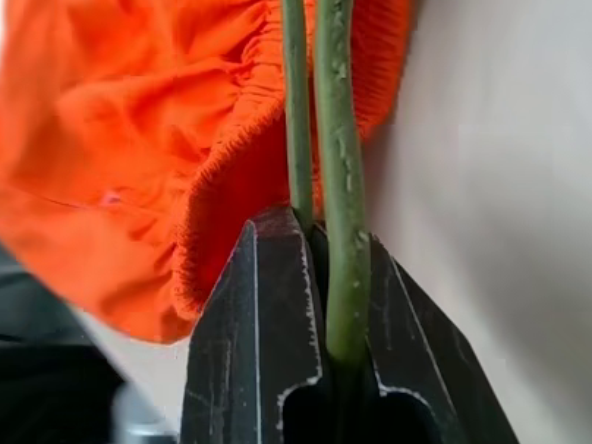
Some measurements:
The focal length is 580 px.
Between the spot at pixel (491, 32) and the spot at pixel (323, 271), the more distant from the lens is the spot at pixel (491, 32).
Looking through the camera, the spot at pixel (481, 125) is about 12.3cm away.
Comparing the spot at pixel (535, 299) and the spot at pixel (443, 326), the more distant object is the spot at pixel (535, 299).
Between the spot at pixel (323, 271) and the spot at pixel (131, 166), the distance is 12.1cm.
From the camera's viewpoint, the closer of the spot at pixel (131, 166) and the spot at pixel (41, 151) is the spot at pixel (131, 166).
